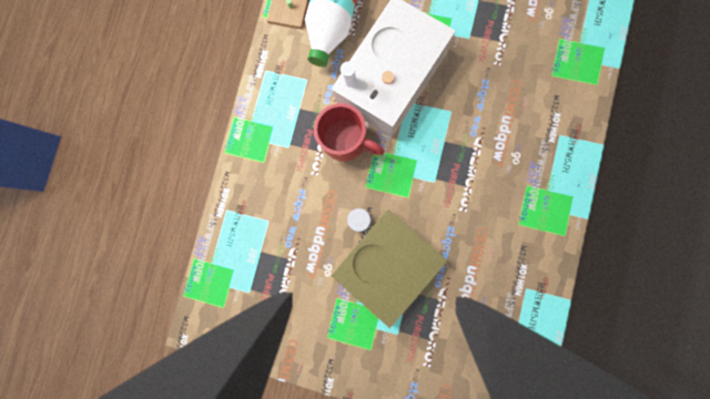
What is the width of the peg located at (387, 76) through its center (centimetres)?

1.7 centimeters

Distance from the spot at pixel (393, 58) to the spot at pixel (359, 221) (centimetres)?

23.0 centimeters

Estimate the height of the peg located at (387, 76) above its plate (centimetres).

0.6 centimeters

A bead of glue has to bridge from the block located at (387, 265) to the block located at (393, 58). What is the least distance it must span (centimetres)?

10.9 centimeters

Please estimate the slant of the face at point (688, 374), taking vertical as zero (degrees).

0 deg

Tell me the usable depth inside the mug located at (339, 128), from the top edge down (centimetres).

5.4 centimeters

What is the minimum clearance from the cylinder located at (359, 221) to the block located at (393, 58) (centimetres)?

11.6 centimeters

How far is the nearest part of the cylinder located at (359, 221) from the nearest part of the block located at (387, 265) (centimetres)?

0.5 centimeters

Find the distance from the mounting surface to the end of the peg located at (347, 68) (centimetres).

3.8 centimeters

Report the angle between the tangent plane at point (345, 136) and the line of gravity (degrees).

90 deg

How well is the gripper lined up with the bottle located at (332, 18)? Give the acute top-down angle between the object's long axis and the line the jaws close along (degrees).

77 deg

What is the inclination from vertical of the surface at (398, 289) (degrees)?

90 deg

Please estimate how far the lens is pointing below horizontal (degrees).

83 deg

